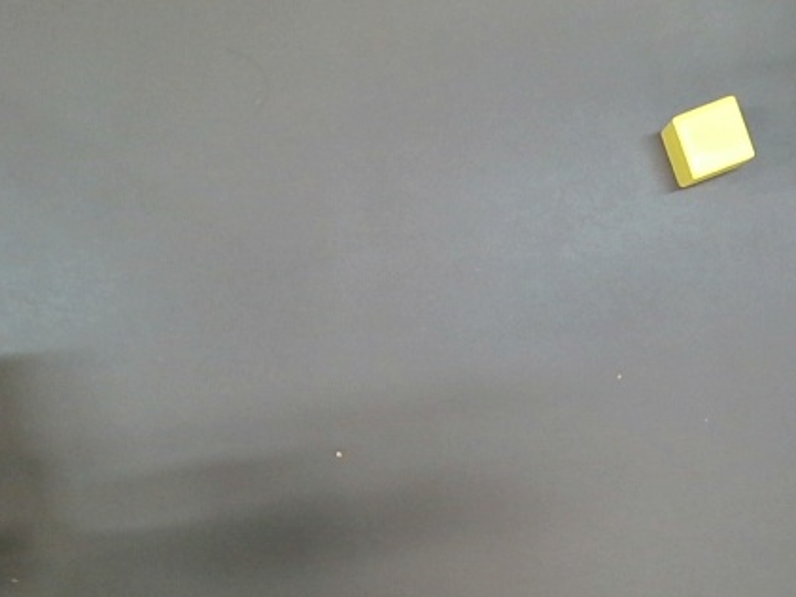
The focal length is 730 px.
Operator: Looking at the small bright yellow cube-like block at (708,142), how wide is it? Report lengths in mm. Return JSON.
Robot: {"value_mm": 61}
